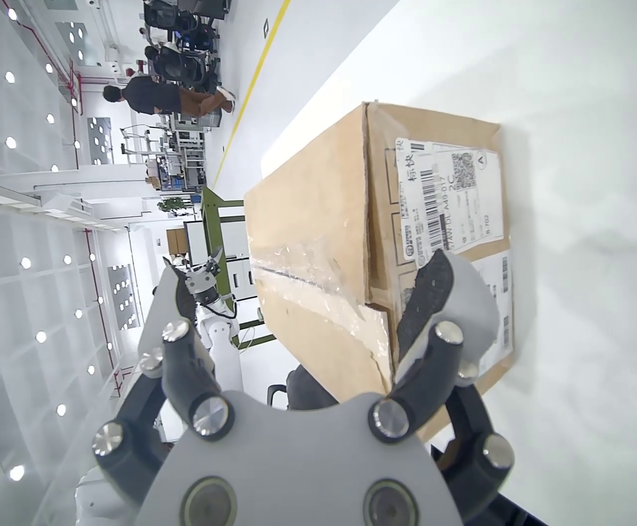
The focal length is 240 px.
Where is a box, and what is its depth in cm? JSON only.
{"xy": [328, 221], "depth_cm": 18.1}
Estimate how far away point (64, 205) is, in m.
4.628
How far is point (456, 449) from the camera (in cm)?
6.6
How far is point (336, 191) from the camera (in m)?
0.165
